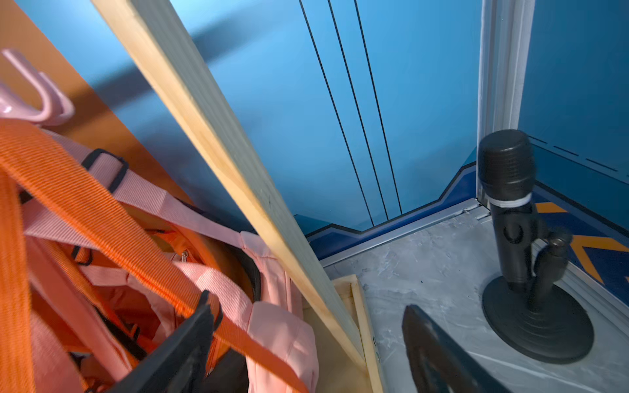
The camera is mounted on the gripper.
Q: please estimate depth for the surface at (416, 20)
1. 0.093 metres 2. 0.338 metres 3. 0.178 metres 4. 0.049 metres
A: 2
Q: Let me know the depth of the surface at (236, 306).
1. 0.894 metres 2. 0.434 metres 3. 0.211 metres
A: 3
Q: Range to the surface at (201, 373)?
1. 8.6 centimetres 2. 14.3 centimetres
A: 1
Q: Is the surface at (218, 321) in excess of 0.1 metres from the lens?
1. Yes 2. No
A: 1
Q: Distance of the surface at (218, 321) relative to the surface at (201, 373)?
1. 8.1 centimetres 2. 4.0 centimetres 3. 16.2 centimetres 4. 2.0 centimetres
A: 1
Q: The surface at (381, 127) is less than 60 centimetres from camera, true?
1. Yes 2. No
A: 1
